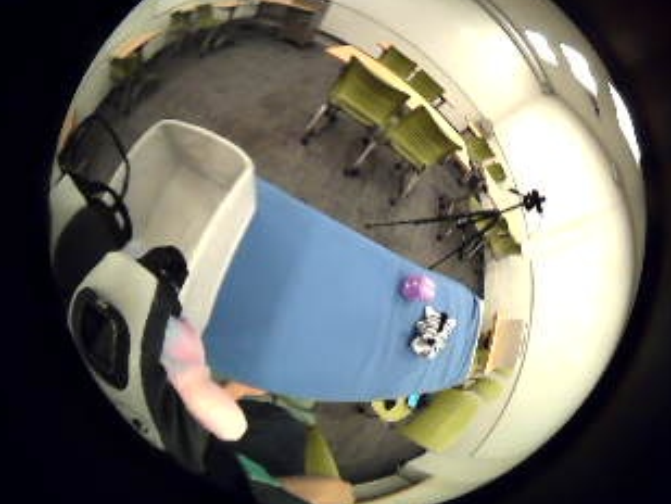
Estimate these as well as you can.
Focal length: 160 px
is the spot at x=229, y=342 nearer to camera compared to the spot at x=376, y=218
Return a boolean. True
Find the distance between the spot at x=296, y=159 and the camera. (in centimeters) 126.3 centimetres.
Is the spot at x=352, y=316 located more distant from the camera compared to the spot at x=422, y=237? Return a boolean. False
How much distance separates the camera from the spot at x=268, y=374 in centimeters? 30.4 centimetres.
